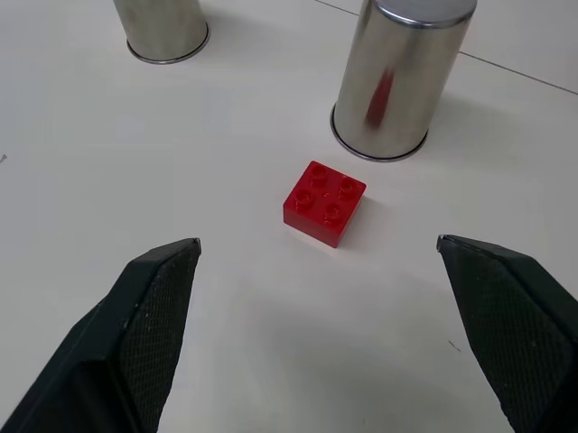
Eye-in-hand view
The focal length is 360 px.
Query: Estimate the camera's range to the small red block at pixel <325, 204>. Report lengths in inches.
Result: 6.9 in.
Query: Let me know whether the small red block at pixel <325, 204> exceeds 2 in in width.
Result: No.
